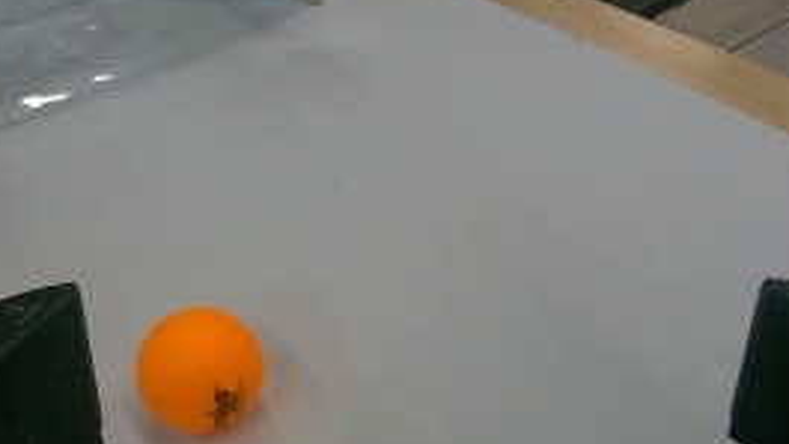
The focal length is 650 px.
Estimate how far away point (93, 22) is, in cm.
41.1
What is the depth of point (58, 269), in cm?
26.7
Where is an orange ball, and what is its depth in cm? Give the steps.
Position in the image: (200, 356)
Endpoints: (138, 370), (263, 370)
Apparent span = 263 - 138 = 125 px
True span ~ 3.8 cm
Depth = focal length * true span / apparent span = 650 * 3.8 / 125 = 19.8 cm
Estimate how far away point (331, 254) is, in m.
0.273
